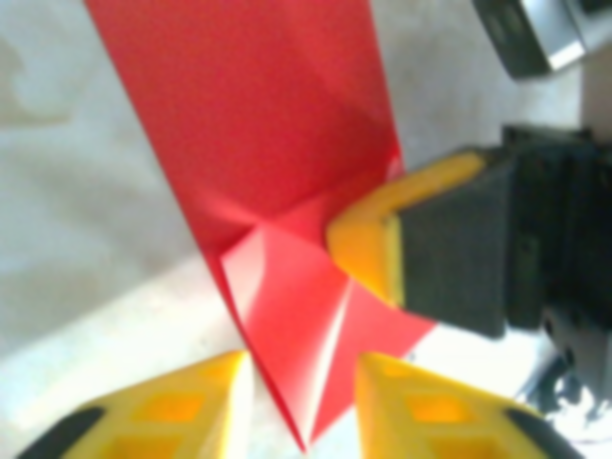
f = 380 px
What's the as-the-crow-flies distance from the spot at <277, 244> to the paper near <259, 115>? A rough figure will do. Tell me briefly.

Straight line: 5cm.

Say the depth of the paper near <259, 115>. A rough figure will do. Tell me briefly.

13cm or so.

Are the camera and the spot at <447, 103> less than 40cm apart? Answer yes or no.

yes

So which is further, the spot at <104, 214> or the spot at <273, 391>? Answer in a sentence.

It would be the spot at <273, 391>.

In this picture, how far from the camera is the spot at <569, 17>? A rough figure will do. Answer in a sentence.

I'd say 10cm.

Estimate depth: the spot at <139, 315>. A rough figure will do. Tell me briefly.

Roughly 12cm from the viewpoint.

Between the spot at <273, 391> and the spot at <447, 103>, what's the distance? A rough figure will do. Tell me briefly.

About 15cm.

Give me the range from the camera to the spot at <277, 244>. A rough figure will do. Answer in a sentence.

I'd estimate 14cm.

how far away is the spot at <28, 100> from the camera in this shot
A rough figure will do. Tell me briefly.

About 9cm.

